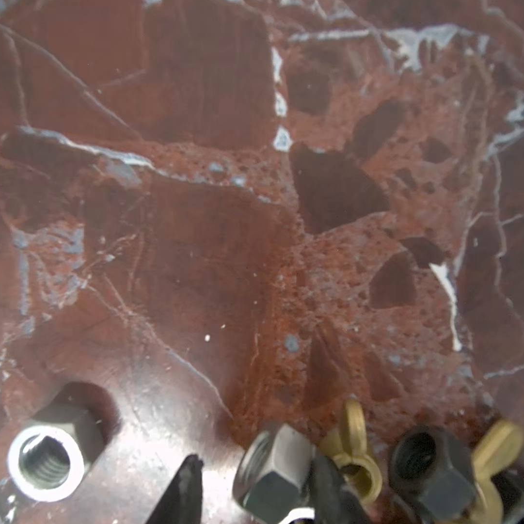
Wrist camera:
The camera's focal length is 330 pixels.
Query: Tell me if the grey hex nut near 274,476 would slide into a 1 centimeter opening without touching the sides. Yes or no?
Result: no
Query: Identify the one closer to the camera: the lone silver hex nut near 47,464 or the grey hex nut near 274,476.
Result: grey hex nut
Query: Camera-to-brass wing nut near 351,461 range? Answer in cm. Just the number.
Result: 9.7
